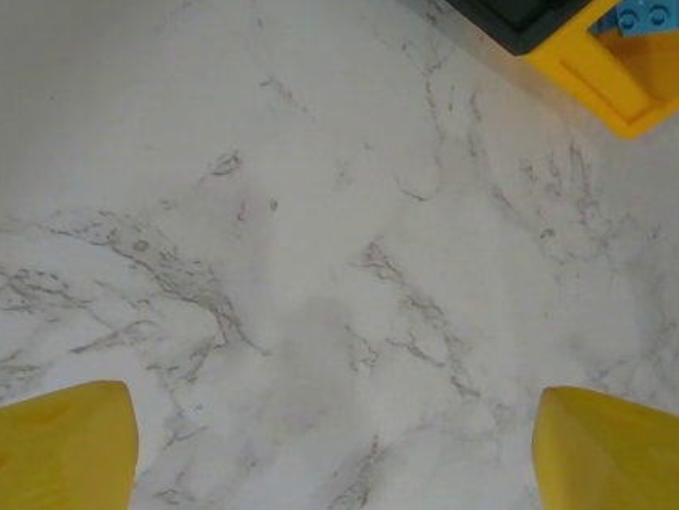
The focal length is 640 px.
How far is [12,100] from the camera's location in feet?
0.62

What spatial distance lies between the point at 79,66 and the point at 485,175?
0.711 ft

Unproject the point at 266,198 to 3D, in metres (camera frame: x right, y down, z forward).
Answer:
(-0.029, -0.023, 0.254)

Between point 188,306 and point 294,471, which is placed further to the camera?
point 294,471

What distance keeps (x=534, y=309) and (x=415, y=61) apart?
173 mm

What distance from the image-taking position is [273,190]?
0.26 meters

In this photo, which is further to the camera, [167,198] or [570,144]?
[570,144]

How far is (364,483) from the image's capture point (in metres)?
0.31

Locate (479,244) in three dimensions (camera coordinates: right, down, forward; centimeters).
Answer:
(7.5, -0.6, 34.6)

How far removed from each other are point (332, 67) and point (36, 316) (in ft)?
0.49

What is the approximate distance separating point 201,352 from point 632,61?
12.20 inches

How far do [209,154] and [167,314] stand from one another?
6.0 centimetres

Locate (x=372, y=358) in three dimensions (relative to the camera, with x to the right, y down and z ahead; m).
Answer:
(0.015, 0.048, 0.303)

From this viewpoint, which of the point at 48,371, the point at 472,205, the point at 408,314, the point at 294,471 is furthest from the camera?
the point at 472,205

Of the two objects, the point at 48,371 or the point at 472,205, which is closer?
the point at 48,371

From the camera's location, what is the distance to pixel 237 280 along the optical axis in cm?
24.9

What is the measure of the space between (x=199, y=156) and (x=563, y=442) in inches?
6.99

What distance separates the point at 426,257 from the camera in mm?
320

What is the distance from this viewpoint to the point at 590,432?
7.8 centimetres

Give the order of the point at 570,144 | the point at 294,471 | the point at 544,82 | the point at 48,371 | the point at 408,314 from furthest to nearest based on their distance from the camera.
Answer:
the point at 570,144
the point at 544,82
the point at 408,314
the point at 294,471
the point at 48,371

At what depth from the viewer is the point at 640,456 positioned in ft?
0.23

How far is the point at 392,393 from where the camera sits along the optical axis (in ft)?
1.03

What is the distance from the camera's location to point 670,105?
367 millimetres
